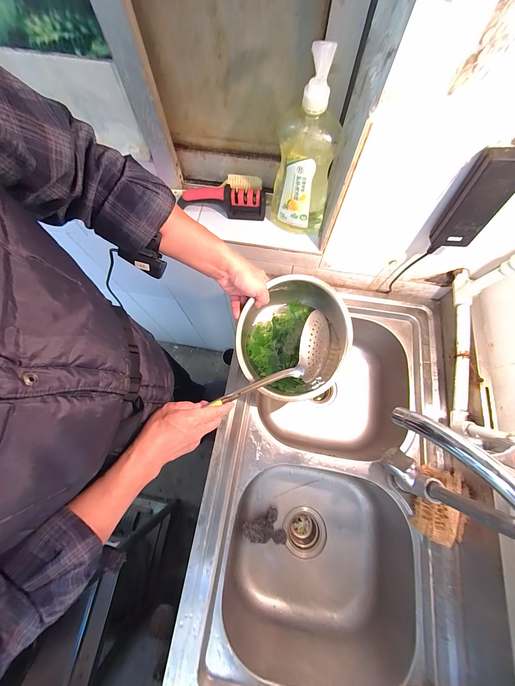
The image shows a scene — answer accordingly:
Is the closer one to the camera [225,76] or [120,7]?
[120,7]

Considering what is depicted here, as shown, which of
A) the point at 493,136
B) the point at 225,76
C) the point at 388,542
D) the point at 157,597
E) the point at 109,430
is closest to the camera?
the point at 109,430

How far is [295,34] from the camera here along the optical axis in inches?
13.62

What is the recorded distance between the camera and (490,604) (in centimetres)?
39.7

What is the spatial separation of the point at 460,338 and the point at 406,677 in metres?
0.599

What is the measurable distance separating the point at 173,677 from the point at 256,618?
0.591ft

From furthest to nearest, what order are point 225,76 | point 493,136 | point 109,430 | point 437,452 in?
point 437,452
point 225,76
point 493,136
point 109,430

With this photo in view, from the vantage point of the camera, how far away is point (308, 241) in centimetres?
53.7

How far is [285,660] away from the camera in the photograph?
0.441m

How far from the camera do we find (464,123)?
0.294 meters

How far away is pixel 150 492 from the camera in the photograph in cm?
117.1

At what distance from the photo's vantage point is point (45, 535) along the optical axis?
0.268m

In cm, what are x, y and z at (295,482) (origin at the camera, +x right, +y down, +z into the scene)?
(10.1, 37.0, 63.5)

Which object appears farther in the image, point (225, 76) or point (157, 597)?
point (157, 597)

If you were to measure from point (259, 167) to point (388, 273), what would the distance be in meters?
0.376

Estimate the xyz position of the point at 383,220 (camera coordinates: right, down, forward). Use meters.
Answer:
(0.230, -0.224, 0.435)

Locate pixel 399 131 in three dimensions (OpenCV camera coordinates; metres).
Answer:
(0.188, -0.281, 0.316)

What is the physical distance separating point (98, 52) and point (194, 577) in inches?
35.34

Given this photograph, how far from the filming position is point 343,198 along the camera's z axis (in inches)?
15.93

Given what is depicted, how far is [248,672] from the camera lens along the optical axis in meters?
0.406

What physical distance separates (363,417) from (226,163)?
0.782 m

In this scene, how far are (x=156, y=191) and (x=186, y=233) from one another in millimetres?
62
